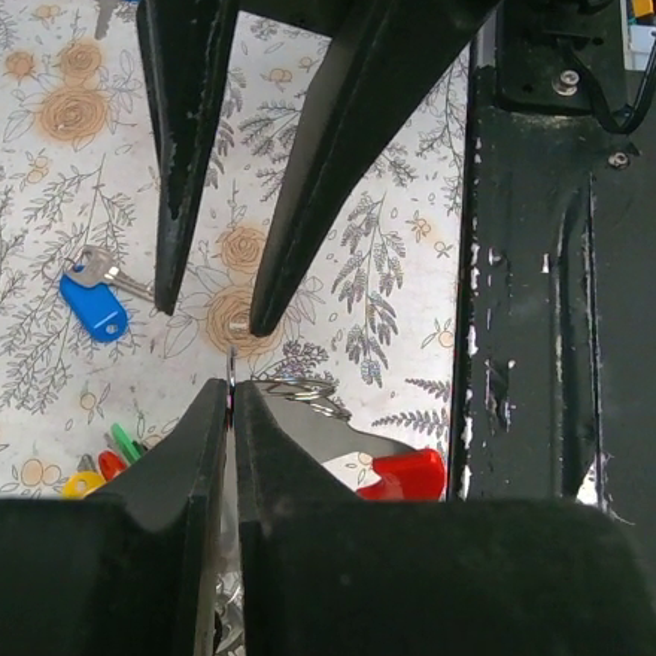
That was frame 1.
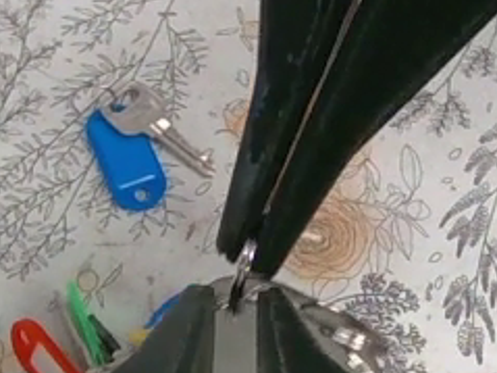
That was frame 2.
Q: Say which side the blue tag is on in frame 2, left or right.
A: left
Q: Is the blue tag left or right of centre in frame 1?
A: left
